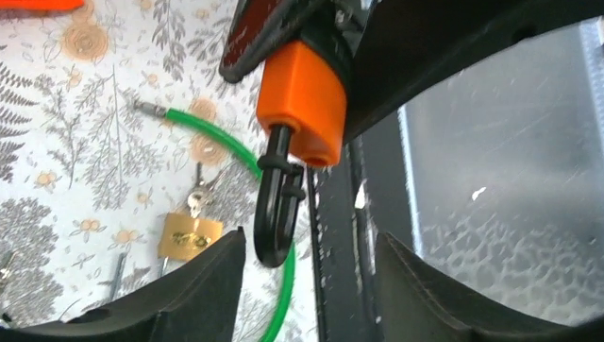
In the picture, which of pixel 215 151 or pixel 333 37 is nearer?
pixel 333 37

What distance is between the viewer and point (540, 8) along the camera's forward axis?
0.125 meters

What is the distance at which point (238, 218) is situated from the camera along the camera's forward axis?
0.444 m

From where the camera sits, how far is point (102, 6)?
0.458m

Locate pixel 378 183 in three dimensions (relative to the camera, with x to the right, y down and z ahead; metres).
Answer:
(0.094, 0.016, 0.491)

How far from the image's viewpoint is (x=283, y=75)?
128 millimetres

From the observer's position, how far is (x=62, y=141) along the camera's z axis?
0.418m

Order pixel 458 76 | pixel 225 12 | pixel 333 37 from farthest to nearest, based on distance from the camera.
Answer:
pixel 458 76, pixel 225 12, pixel 333 37

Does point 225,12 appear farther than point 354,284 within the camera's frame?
Yes

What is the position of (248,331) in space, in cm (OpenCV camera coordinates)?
(-5.6, 16.8, 42.1)

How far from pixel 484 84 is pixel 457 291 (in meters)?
0.546

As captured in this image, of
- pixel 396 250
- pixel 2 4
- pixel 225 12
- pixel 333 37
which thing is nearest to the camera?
pixel 396 250

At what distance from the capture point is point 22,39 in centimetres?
42.9

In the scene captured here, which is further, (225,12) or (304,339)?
(225,12)

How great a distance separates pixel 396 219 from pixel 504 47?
364 millimetres

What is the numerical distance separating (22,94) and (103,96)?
0.074 metres

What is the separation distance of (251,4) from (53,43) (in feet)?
1.300

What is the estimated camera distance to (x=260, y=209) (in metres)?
0.122

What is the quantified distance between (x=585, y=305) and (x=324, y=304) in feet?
1.230

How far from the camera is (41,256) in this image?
1.283 ft

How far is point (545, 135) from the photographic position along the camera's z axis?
57.5 centimetres

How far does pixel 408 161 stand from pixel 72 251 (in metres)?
0.385

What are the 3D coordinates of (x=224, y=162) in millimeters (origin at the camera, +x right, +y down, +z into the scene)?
(-85, -9, 453)
